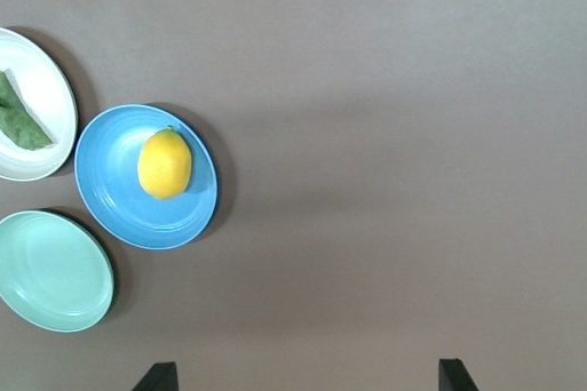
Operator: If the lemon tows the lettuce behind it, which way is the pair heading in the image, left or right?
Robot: right
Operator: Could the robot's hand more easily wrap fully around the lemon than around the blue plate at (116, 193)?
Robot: yes
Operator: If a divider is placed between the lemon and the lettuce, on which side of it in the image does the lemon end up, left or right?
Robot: right
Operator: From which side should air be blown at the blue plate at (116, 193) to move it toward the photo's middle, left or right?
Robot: left
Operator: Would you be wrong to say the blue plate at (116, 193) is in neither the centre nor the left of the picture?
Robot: yes
